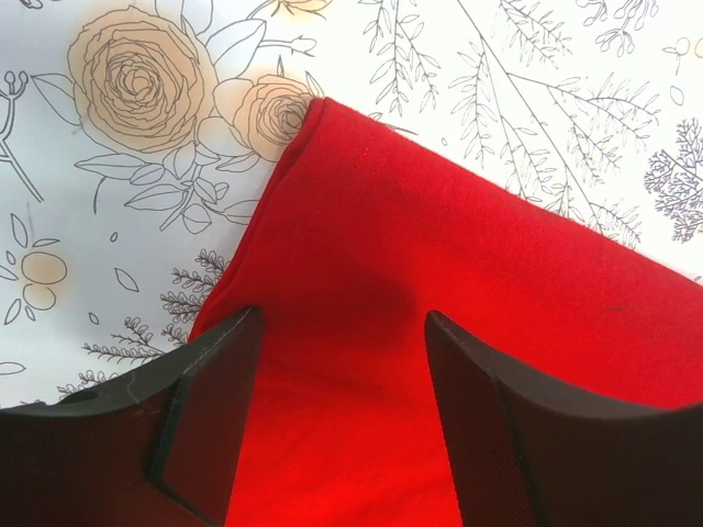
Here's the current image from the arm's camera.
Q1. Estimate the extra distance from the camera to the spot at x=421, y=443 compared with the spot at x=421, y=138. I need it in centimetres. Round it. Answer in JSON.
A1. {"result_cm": 4}

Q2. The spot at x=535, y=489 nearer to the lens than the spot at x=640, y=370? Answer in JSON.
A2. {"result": true}

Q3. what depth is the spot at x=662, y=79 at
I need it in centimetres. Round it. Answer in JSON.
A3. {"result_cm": 16}

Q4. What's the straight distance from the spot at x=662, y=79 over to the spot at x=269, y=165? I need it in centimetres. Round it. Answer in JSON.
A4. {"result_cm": 15}

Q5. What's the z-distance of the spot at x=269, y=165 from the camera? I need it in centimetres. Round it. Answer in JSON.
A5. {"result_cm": 14}

